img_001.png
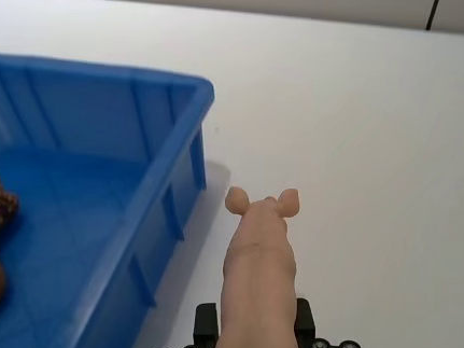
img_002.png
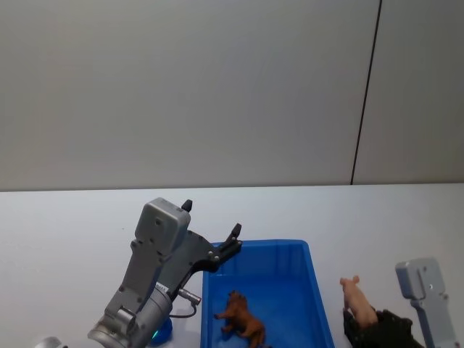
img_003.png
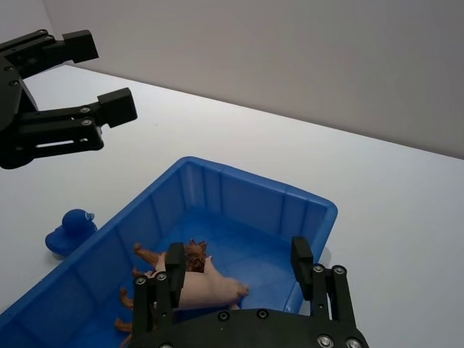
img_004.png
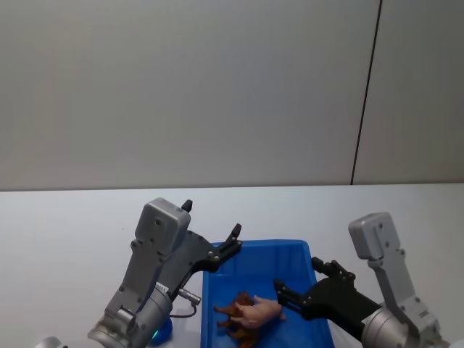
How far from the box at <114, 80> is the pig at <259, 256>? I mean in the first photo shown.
0.164 m
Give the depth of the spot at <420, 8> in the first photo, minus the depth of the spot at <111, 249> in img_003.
0.188 m
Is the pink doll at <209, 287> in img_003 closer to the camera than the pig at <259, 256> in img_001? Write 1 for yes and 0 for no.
0
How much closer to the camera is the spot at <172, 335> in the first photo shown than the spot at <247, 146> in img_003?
0.249 m
